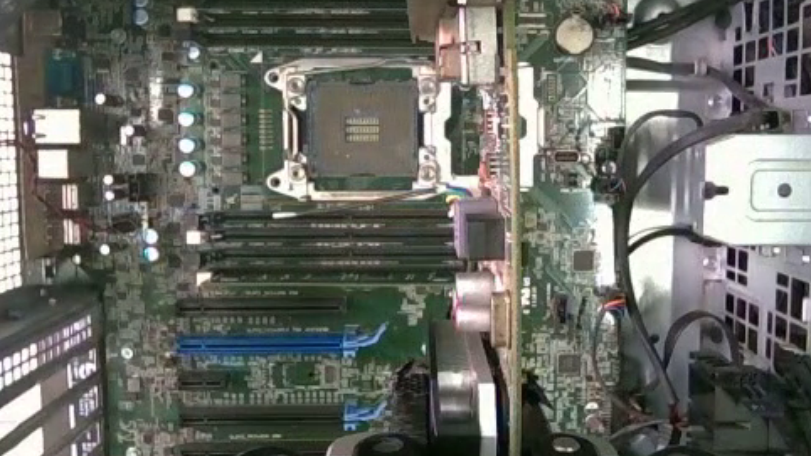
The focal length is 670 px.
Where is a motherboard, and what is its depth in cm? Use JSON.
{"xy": [283, 153], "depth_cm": 35.5}
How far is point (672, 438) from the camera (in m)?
0.352
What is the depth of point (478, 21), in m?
0.122
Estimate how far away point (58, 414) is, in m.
0.316
